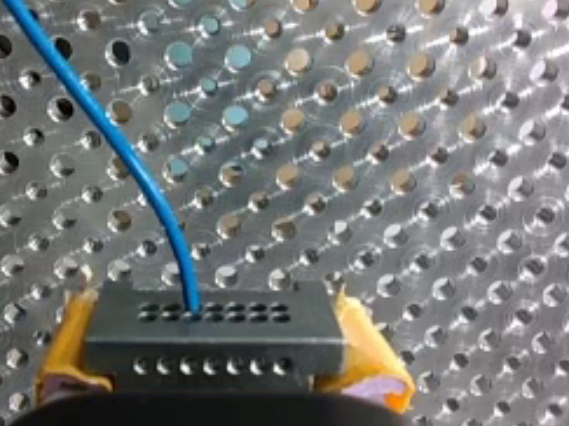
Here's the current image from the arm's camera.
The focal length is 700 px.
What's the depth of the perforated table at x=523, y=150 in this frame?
Approximately 25.3 cm.

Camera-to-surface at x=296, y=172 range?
Approximately 25.0 cm.

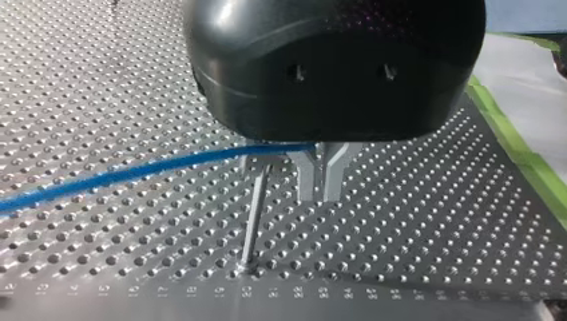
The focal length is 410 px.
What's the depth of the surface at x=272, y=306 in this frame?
Approximately 29.9 cm.

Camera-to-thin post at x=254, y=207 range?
Approximately 27.5 cm.

